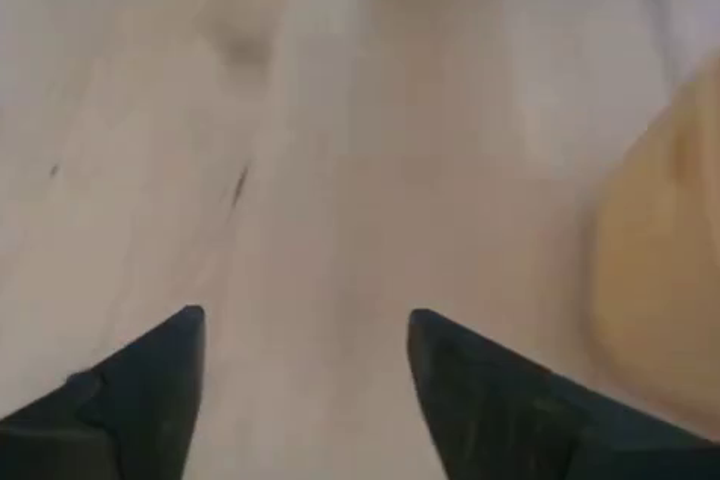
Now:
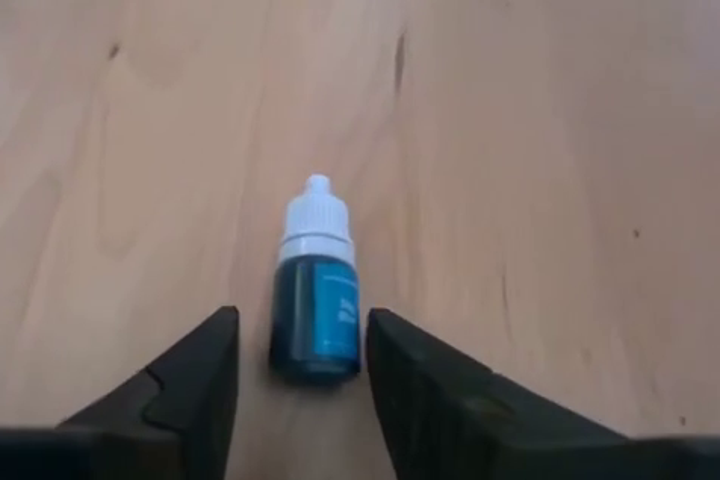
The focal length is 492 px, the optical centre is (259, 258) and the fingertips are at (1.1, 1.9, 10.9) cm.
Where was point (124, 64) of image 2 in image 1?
[61, 177]
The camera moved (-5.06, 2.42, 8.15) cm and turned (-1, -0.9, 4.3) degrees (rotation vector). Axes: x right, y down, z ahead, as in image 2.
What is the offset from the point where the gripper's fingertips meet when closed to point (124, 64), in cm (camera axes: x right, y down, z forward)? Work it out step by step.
In image 1: (61, 177)
Lens distortion: small
Corrected for the turn = (61, 177) rotated by (1, 0.9, -4.3) degrees = (64, 183)
Disparity in y = 183 - 64 = 119 px
Pixels from centre = 183 - 258 = -75 px
Depth = (focal length · move down - pixels from centre · move ahead) / disparity = (492 · 2.42 - (-75) · 8.15) / 119 = (1190.64 - (-611.25)) / 119 = 1801.89 / 119 = 15.1 cm
Right of the camera = (x - centre x) · depth / focal length = (124 - 259) · 15.1 / 492 = -4.1 cm
Down from the camera = (y - centre y) · depth / focal length = (64 - 258) · 15.1 / 492 = -6.0 cm
From the fingertips = (right, down, depth) - fingertips = (-4.1, -6.0, 15.1) - (1.1, 1.9, 10.9) = (-5.2, -7.9, 4.2) cm
If I closed now, would that point be between the fingertips? no
